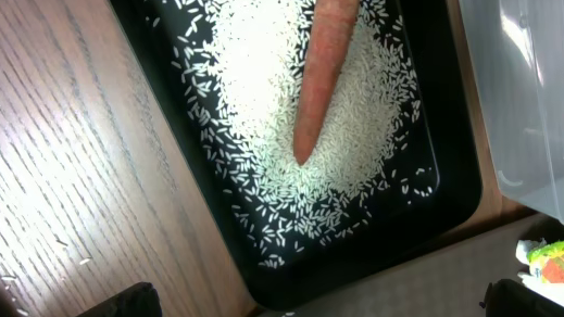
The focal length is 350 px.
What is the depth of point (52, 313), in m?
0.24
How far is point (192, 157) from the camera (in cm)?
23.5
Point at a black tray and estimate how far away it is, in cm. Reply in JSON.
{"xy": [406, 225], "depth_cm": 29.4}
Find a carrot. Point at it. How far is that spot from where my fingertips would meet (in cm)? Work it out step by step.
Where the fingertips would meet: at (318, 300), depth ≈ 9.5 cm
Carrot: at (336, 10), depth ≈ 21.5 cm
Forward = object depth − fingertip depth = 21.5 − 9.5 = 12.0 cm
Right of the fingertips ≈ 1.0 cm
Down from the fingertips ≈ -13.5 cm
Straight-line distance = √(forward² + right² + down²) = √(12.0² + 1.0² + (-13.5)²) = 18.1 cm
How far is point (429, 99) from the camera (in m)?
0.28
